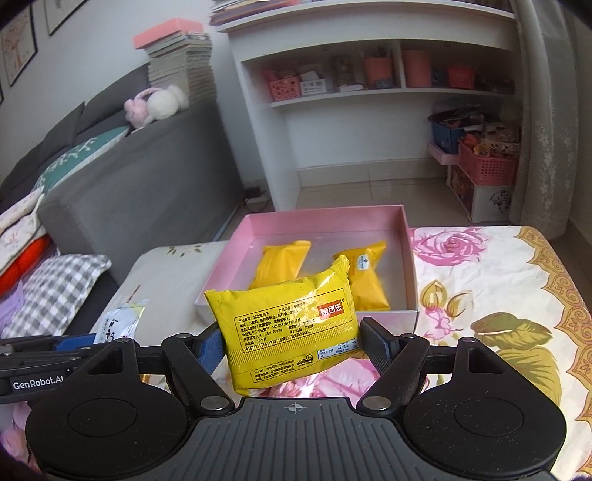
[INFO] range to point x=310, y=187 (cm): 128.2
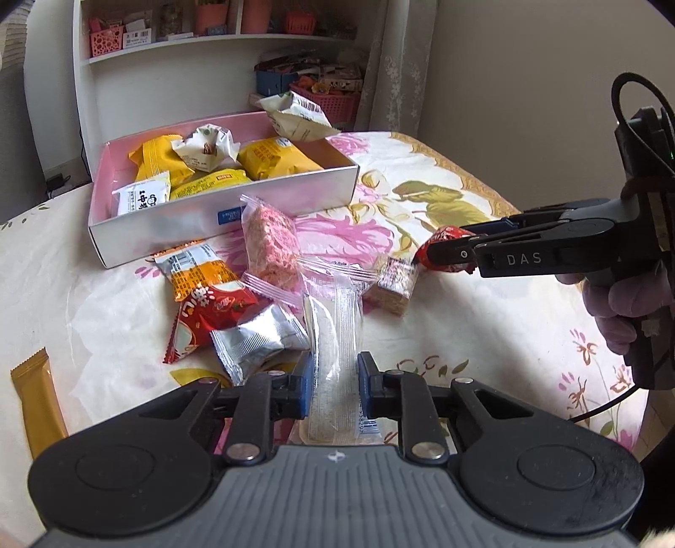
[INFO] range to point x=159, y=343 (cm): 18.5
